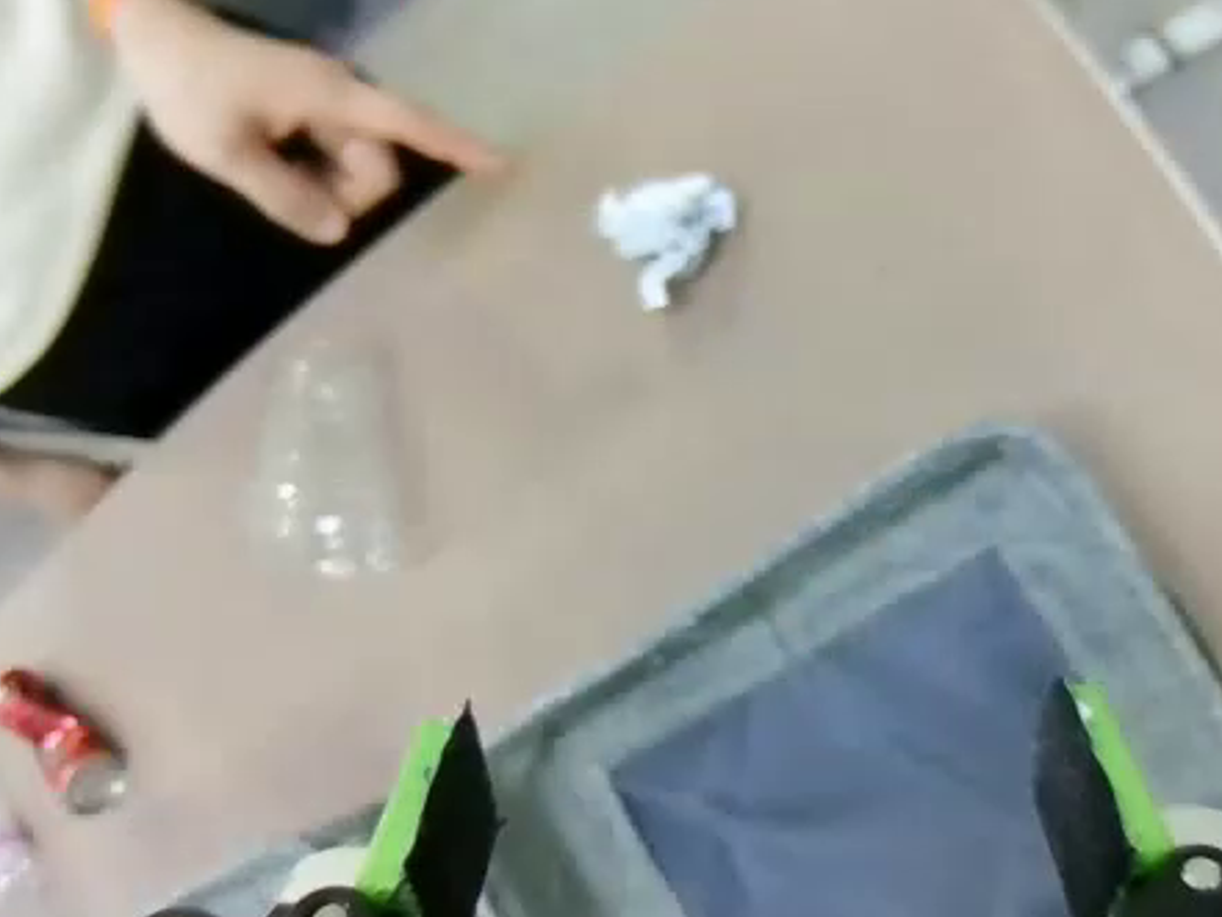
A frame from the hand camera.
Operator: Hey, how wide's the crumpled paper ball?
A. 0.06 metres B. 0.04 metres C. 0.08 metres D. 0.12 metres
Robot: A. 0.06 metres
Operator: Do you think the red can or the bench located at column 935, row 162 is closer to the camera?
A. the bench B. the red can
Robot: A. the bench
